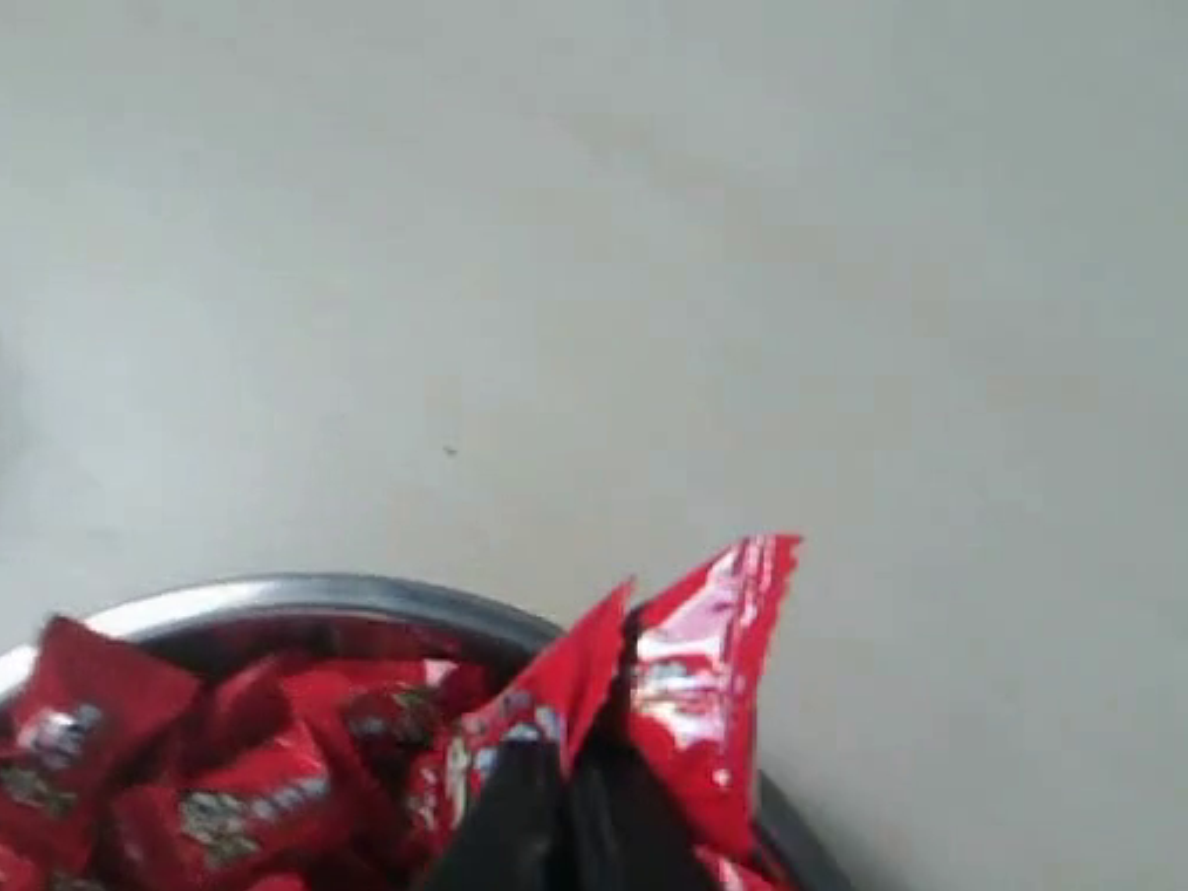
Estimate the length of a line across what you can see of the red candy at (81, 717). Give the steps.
Physical span ≈ 4.3 cm
Edges: (5, 829), (130, 647)
Span in the image = √((130 − 5)² + (829 − 647)²) = 221 px
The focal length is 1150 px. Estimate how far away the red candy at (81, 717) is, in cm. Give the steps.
Distance = focal length × physical span ÷ span in the image = 1150 × 4.3 ÷ 221 = 22.4 cm
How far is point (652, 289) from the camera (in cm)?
28.5
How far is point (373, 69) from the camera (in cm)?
31.3
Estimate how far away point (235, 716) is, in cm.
23.2
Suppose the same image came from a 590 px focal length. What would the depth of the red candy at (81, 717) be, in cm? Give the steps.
Distance = focal length × physical span ÷ span in the image = 590 × 4.3 ÷ 221 = 11.5 cm
